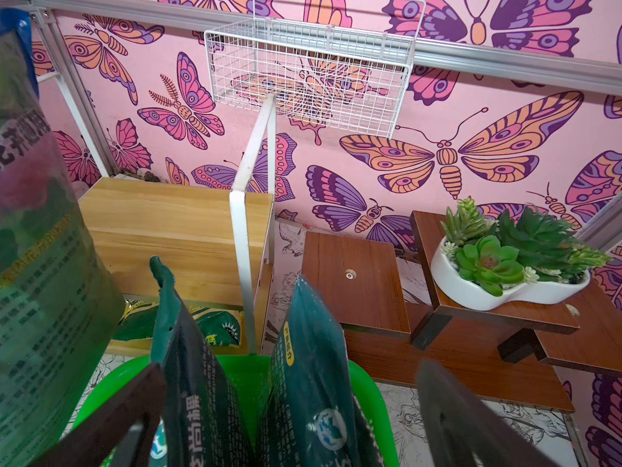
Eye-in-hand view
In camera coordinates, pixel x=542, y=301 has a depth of 31 centimetres.
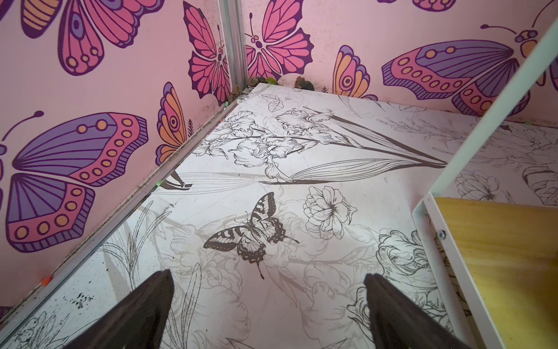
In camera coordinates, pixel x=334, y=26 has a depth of 36 centimetres.
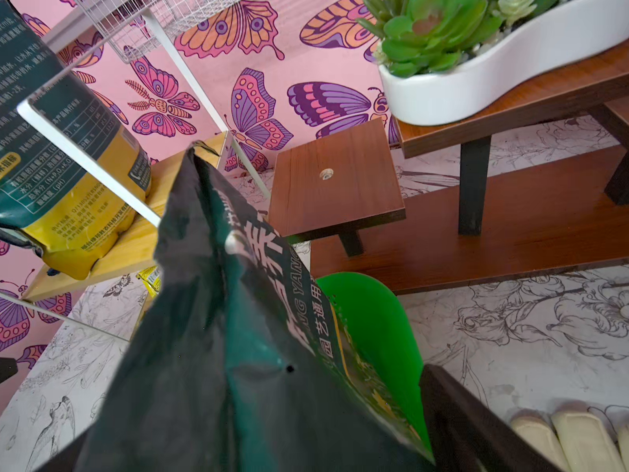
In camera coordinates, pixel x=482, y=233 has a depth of 37 centimetres.
